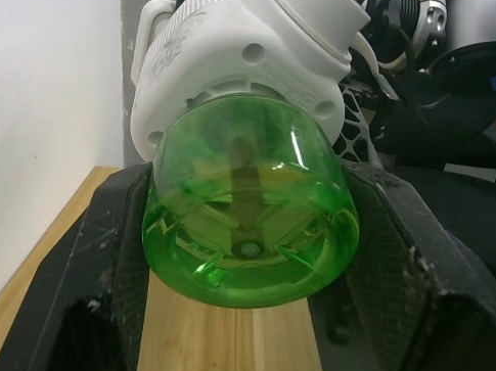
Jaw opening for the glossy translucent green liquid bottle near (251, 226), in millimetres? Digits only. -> 39
